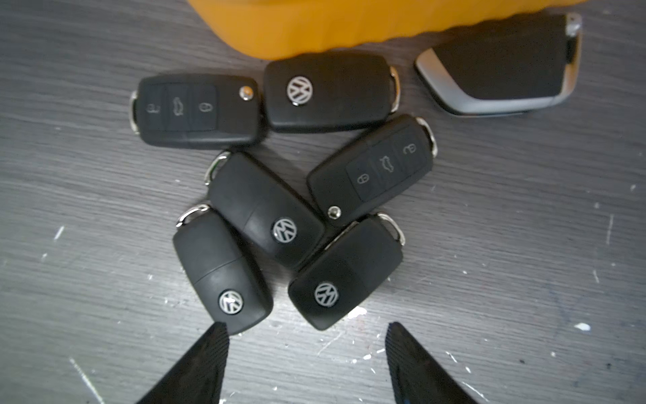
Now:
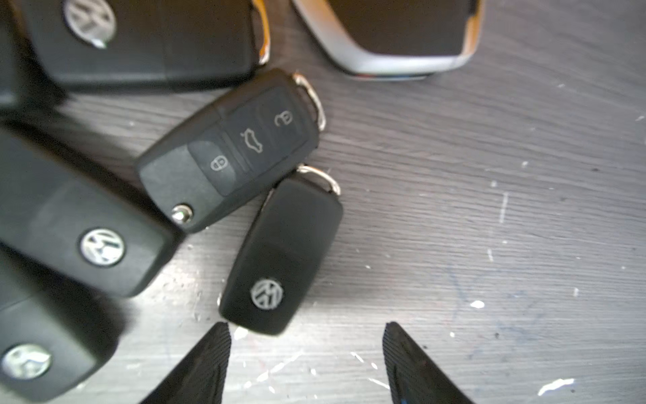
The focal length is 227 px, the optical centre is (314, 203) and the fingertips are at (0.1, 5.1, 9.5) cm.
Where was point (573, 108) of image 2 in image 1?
out of view
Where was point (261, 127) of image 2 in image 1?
[394, 154]
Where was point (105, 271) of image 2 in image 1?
[283, 247]
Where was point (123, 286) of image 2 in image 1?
[291, 259]
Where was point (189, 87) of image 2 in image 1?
[345, 128]
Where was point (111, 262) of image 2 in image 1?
[287, 241]
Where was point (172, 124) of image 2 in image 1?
[325, 152]
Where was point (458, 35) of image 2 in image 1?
[557, 81]
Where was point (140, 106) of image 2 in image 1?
[305, 140]
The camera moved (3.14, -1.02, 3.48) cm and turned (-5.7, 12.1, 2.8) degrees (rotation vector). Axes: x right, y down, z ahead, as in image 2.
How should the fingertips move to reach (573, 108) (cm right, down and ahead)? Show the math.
Same point in image 1: out of view, so can't triangulate
Depth by eye ~ 11.9 cm
Right of the camera ~ 13.7 cm
Down from the camera ~ -4.6 cm
From the fingertips = (right, down, depth) - fingertips = (13.7, -4.6, 11.9) - (0.1, 5.1, 9.5) = (13.6, -9.7, 2.4) cm
Is that point where the fingertips would close? no
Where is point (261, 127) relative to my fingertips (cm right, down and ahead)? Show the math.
Same point in image 1: (394, 154)
Lens distortion: small
With the camera's turn undone = (394, 154) rotated by (5.7, -12.1, -2.8) degrees = (342, 130)
Shift in x = 342 - 261 = 81 px
Pixels from centre = 342 - 314 = 28 px
Depth = (focal length * move right - pixels from centre * move ahead) / shift = (227 * 3.14 - 28 * 3.48) / 81 = (712.78 - 97.44) / 81 = 615.34 / 81 = 7.6 cm
Right of the camera = (x - centre x) * depth / focal length = (261 - 314) * 7.6 / 227 = -1.8 cm
Down from the camera = (y - centre y) * depth / focal length = (127 - 203) * 7.6 / 227 = -2.5 cm
From the fingertips = (right, down, depth) - fingertips = (-1.8, -2.5, 7.6) - (0.1, 5.1, 9.5) = (-1.9, -7.6, -1.9) cm
Is that point where the fingertips would close? no
